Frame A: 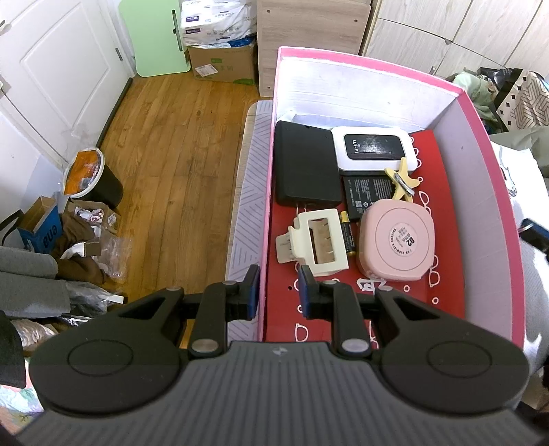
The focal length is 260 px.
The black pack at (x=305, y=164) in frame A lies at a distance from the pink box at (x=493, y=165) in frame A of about 18.5cm.
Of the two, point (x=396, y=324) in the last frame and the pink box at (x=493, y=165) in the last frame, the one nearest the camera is point (x=396, y=324) in the last frame.
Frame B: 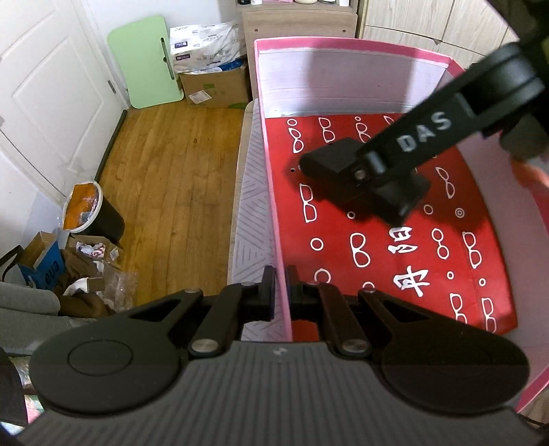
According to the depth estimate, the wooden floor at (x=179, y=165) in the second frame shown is 113.3cm from the camera.
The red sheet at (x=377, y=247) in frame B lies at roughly 18.3cm from the camera.
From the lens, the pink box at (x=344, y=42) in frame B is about 18.4cm away.
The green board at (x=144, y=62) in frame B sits 111.0cm from the camera.
